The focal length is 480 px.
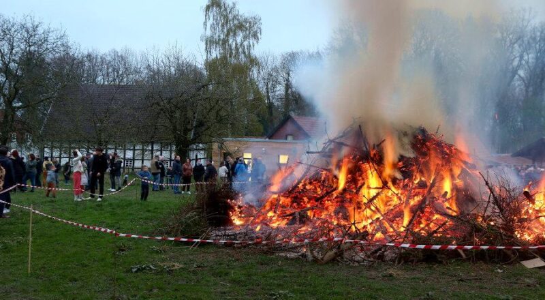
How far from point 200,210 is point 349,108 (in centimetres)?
408

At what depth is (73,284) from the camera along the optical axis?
6020 mm

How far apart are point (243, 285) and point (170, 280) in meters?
0.96

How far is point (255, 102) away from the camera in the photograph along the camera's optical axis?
102 feet

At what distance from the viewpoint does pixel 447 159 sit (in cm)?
956

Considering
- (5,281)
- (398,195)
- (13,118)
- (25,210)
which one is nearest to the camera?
(5,281)

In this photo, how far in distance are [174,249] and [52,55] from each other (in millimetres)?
22622

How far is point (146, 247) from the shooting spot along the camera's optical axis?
8.11 m

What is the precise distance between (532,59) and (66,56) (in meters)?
26.3

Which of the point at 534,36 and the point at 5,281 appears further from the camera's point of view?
the point at 534,36

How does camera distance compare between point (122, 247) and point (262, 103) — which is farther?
point (262, 103)

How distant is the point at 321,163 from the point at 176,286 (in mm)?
5270

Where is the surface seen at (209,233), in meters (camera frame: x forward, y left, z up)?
(8.74, 1.15, -1.52)

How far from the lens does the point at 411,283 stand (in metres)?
6.07

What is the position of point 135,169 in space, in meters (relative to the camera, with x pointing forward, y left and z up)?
(32.88, 9.34, -1.33)

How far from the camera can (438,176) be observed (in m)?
9.16

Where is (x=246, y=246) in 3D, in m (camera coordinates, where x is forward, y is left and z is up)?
(8.08, 0.44, -1.62)

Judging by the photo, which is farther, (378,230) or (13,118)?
(13,118)

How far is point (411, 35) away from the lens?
11211mm

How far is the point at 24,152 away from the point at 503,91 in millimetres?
27702

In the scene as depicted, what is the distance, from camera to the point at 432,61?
14703 mm

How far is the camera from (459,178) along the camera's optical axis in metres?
9.35

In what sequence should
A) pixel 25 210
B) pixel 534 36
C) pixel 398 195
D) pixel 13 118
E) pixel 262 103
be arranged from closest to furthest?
pixel 398 195 < pixel 25 210 < pixel 534 36 < pixel 13 118 < pixel 262 103
